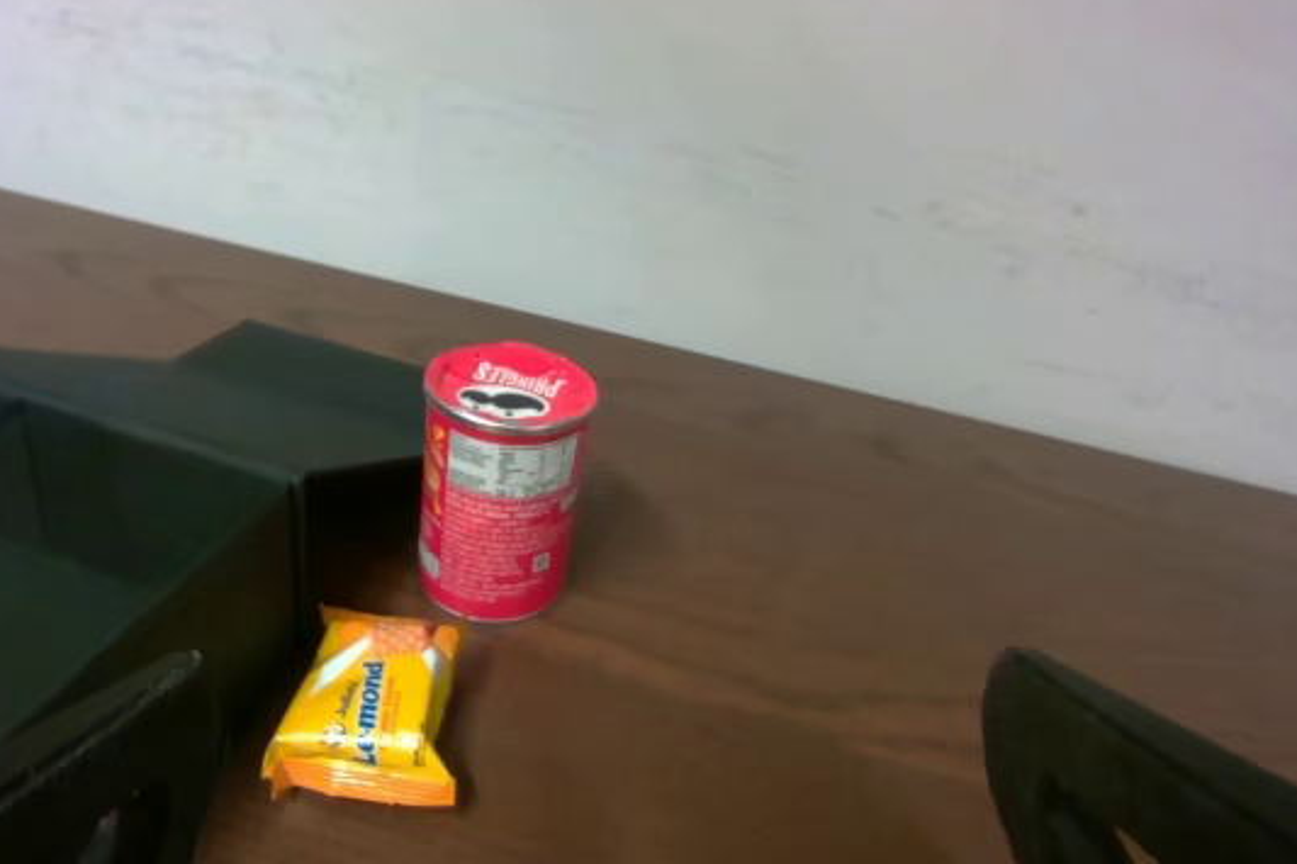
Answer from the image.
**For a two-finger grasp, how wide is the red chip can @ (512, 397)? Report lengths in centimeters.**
6.3 centimeters wide.

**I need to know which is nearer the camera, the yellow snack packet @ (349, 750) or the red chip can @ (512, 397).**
Going with the yellow snack packet.

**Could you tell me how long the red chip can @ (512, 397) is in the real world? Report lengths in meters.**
Maybe 0.119 meters.

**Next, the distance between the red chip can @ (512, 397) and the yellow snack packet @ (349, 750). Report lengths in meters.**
They're about 0.138 meters apart.

